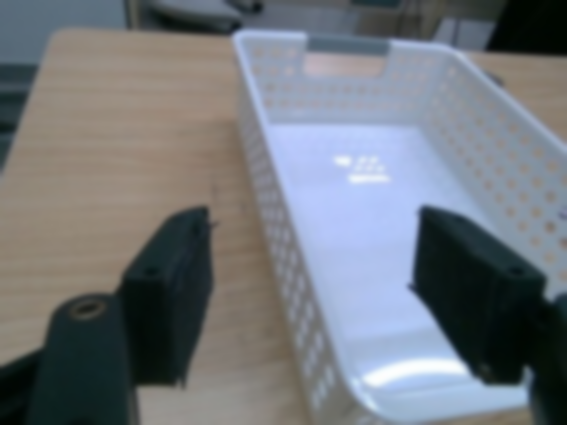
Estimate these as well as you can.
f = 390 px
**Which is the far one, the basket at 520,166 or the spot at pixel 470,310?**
basket at 520,166

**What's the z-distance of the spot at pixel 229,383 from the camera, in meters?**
0.202

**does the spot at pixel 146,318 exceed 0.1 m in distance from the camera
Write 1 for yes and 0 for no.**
0

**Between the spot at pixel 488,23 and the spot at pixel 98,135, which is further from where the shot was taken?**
spot at pixel 488,23

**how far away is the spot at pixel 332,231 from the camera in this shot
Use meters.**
0.288

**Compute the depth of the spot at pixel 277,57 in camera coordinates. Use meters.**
0.326

